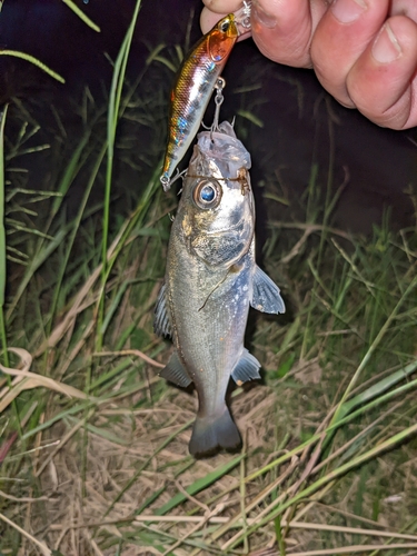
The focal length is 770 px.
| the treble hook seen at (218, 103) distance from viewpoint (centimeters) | 23.5 |
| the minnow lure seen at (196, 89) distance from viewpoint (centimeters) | 22.6 |
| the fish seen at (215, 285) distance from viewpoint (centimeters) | 25.0 |
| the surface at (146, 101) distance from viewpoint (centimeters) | 33.0 |
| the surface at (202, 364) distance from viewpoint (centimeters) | 26.2 |
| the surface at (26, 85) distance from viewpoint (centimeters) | 30.4 |
